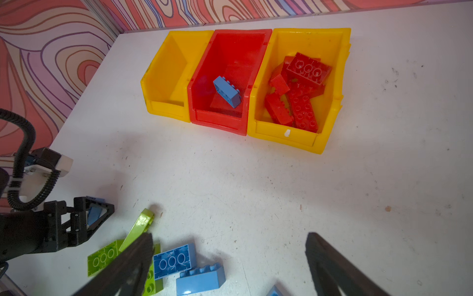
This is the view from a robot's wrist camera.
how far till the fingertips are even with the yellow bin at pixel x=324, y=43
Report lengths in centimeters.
About 25.8 cm
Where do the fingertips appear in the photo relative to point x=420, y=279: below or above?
Above
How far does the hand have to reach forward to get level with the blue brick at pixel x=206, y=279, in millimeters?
About 66 mm
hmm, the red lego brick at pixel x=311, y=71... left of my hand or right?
Right
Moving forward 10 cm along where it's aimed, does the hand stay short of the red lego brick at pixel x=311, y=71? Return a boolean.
True
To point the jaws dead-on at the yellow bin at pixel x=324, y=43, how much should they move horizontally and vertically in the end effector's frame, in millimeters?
167 mm right, 107 mm up
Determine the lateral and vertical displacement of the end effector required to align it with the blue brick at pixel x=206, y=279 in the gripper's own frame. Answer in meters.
0.028 m left, 0.168 m down
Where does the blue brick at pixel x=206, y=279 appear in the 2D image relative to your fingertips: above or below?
Below
